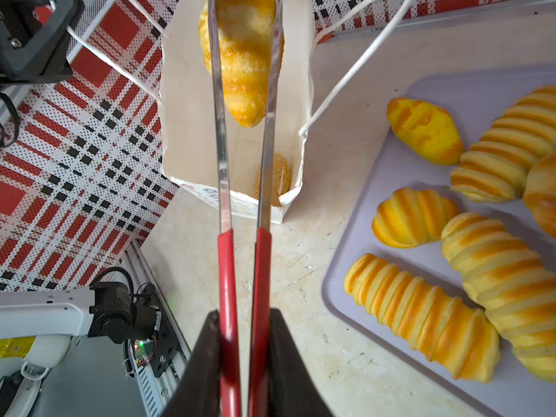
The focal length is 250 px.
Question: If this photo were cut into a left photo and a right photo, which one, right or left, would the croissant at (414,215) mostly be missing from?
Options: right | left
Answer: left

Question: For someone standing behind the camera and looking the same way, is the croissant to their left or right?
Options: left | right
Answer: right

